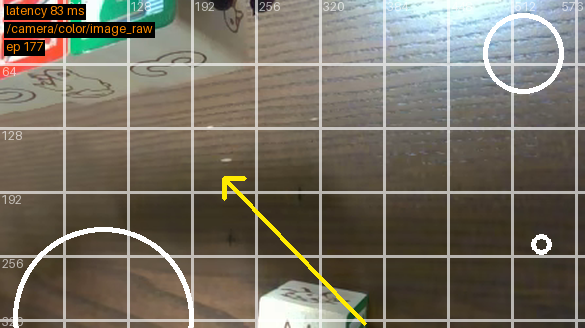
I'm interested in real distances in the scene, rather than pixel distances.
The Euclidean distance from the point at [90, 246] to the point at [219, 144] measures 9.8 centimetres.
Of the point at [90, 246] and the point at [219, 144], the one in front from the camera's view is the point at [219, 144].
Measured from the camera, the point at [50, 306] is 23.5 centimetres away.
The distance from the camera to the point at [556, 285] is 14.4 centimetres.
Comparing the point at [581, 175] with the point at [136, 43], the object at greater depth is the point at [581, 175].
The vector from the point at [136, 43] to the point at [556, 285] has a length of 14.3 centimetres.
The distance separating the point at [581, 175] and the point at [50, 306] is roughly 25.9 centimetres.
